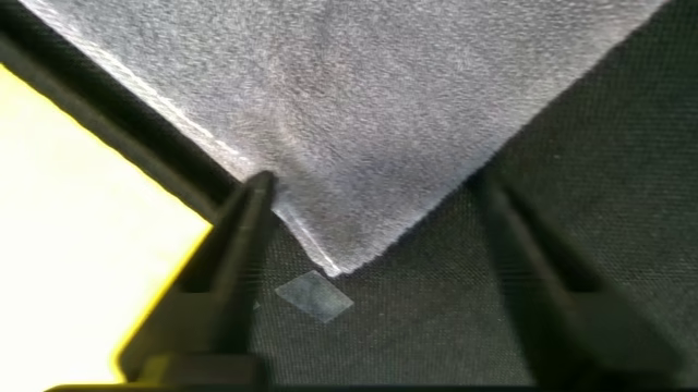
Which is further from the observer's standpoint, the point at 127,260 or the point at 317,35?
the point at 127,260

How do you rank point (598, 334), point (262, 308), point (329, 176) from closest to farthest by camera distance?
point (598, 334) → point (329, 176) → point (262, 308)

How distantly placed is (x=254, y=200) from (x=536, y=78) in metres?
0.090

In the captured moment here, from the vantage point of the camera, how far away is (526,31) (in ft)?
0.318

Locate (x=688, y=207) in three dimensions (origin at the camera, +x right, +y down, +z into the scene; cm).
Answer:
(11.6, 0.4, 11.7)

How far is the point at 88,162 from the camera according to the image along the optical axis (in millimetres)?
122

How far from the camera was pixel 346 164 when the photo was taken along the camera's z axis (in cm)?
11.7

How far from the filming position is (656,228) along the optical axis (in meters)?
0.121

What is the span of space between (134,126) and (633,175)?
16.7 centimetres

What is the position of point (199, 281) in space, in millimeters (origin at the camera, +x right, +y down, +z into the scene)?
(-34, 21, 83)

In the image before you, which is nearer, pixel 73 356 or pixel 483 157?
pixel 483 157

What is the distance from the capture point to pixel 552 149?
112 mm

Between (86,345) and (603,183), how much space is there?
222 millimetres

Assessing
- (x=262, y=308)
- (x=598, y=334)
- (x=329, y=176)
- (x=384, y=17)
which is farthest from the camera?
(x=262, y=308)

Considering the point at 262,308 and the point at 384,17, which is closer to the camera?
the point at 384,17

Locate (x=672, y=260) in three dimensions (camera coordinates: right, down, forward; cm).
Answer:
(11.9, 2.4, 12.6)

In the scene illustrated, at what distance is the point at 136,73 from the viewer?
0.358ft

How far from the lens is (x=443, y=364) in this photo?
155 millimetres

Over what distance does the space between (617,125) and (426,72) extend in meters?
0.062

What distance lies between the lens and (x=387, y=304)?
143 millimetres

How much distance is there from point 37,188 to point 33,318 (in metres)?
0.069

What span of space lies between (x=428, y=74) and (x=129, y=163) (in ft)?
0.340

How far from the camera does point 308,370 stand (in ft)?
0.536
